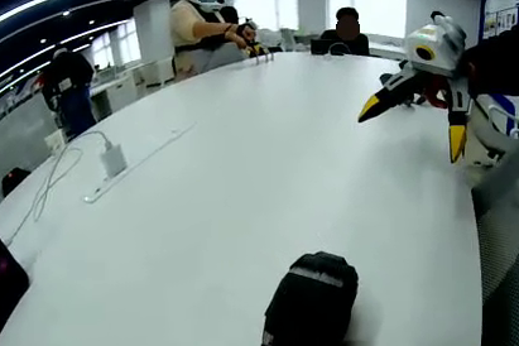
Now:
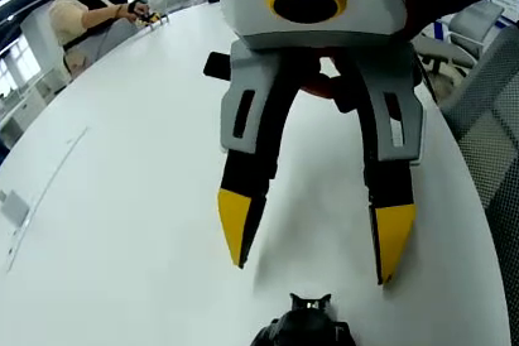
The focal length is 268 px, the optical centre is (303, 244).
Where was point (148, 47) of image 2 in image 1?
[253, 77]
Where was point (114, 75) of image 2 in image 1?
[220, 90]
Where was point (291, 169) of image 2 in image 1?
[349, 202]
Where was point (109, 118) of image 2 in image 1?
[214, 124]
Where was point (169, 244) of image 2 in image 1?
[250, 223]
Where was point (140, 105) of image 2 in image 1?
[244, 124]
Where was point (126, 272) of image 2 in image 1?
[210, 230]
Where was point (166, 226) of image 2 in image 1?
[250, 211]
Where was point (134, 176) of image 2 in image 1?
[232, 173]
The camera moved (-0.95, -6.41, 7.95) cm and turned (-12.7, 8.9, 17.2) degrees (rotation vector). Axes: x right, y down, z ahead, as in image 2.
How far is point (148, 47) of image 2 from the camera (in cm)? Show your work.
Match in image 1: (253, 77)
Lens distortion: too large to triangulate
Estimated depth ≈ 62.0 cm
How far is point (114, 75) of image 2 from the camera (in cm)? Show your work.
Match in image 1: (220, 90)
Lens distortion: too large to triangulate
Estimated depth ≈ 51.6 cm
